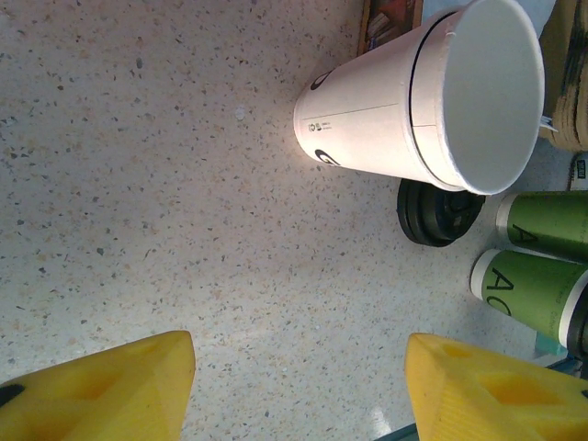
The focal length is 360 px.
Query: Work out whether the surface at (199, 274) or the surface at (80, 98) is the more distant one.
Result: the surface at (199, 274)
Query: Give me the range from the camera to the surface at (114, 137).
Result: approx. 7.6 inches
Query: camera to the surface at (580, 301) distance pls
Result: approx. 12.3 inches
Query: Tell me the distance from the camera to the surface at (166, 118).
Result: approx. 8.1 inches
